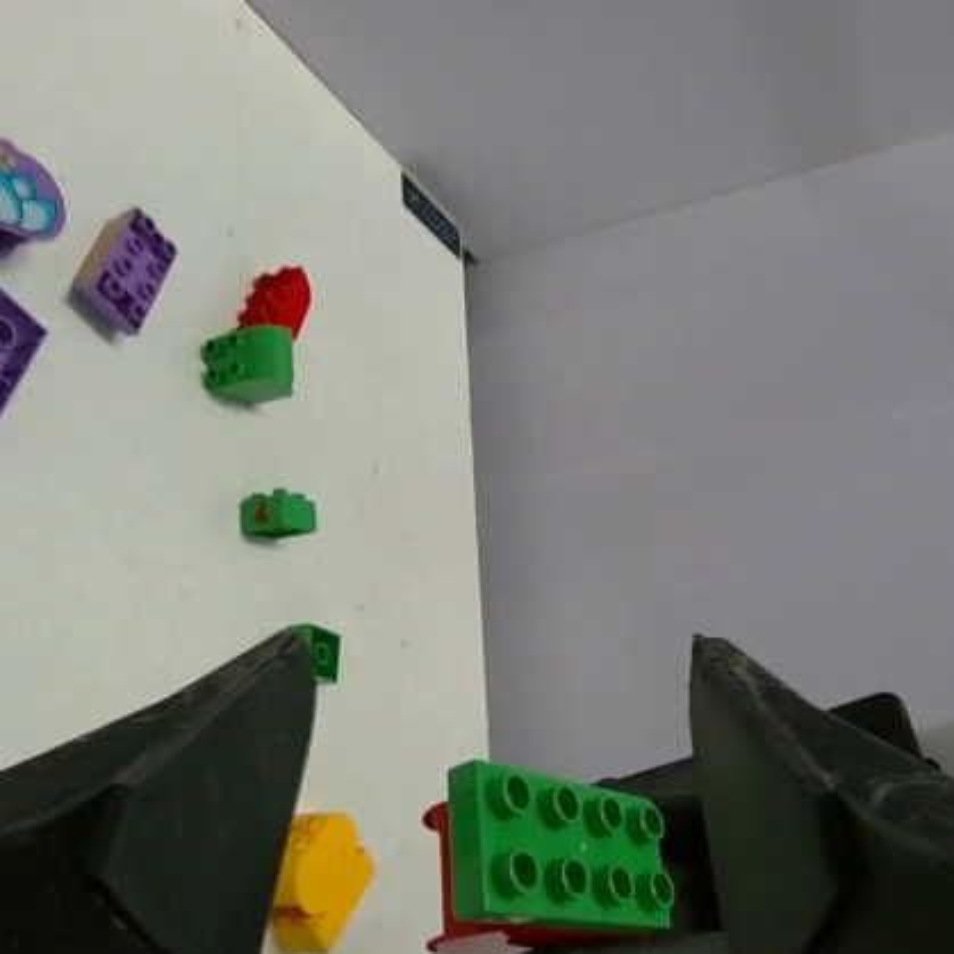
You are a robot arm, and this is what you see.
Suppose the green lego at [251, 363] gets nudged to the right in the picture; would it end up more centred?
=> Yes.
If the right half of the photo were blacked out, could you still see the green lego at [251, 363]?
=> Yes.
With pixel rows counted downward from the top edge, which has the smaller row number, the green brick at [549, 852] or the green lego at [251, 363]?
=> The green lego.
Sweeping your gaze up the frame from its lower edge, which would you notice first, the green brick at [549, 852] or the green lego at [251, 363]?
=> The green brick.
